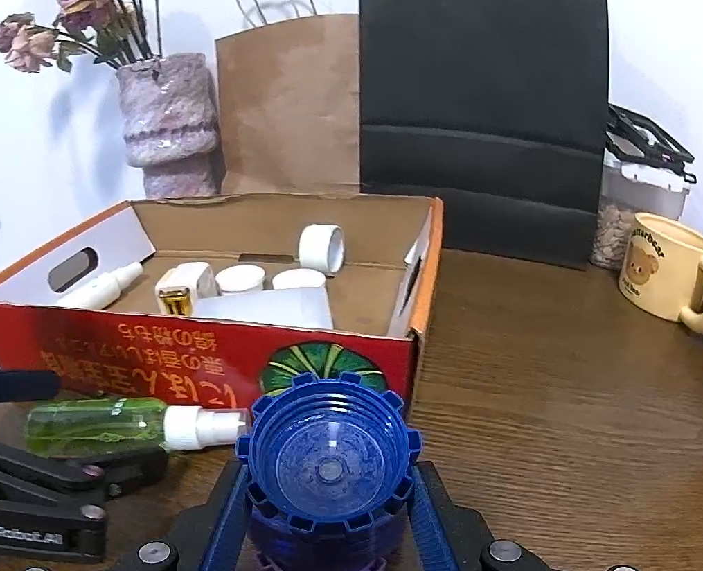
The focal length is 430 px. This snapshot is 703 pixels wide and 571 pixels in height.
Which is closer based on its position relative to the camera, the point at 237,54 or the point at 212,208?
the point at 212,208

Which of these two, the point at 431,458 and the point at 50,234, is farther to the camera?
the point at 50,234

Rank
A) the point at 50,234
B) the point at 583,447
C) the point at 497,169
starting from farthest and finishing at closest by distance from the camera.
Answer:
the point at 50,234 > the point at 497,169 > the point at 583,447

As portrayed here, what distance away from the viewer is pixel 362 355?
16.8 centimetres

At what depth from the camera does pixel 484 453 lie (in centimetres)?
19.5

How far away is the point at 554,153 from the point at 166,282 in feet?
1.205

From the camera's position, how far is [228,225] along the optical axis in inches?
16.20

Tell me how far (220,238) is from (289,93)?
7.94 inches

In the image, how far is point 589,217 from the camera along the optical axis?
0.386m

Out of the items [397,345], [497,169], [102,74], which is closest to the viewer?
[397,345]

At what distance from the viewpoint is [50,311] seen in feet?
0.654

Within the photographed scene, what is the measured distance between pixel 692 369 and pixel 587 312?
0.350 ft

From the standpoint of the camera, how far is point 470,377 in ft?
0.823

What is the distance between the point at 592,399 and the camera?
0.228 meters

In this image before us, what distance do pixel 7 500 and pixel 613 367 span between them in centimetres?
33.9

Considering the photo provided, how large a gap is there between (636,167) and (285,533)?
43.8 cm

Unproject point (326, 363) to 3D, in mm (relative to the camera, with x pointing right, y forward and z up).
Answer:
(-10, 174, -32)

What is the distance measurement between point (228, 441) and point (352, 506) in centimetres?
10.2

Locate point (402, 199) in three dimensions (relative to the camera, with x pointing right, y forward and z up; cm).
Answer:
(4.3, 36.1, 7.4)

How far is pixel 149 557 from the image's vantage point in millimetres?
62

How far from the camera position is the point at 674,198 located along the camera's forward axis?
1.152 ft

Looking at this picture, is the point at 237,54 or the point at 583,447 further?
the point at 237,54

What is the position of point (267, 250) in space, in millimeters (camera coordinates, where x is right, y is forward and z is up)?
(-82, 414, 36)
